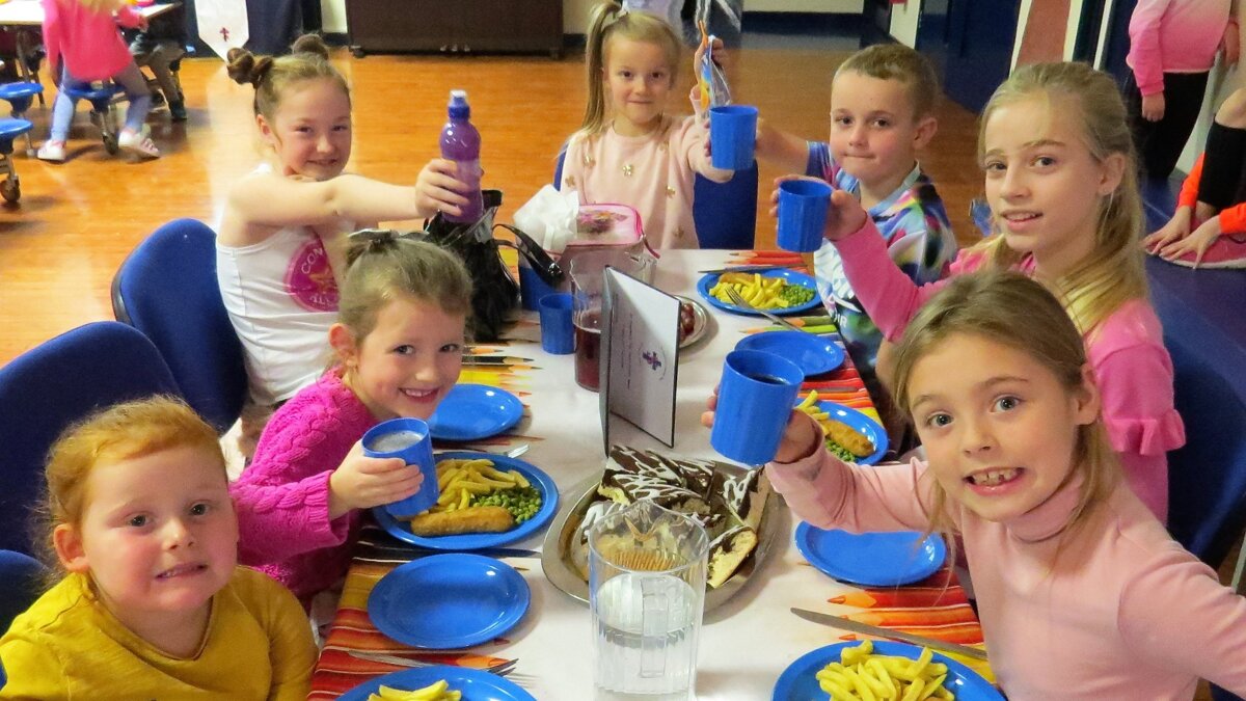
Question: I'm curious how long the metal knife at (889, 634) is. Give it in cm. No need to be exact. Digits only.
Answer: 22

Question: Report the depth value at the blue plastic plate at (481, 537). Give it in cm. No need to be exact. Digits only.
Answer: 181

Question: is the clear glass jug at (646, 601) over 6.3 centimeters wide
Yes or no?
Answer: Yes

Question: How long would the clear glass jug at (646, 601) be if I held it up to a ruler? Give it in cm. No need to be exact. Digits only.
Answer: 21

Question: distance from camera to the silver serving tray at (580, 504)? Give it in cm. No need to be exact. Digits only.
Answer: 186

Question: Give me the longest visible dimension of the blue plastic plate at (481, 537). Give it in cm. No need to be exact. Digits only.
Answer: 21

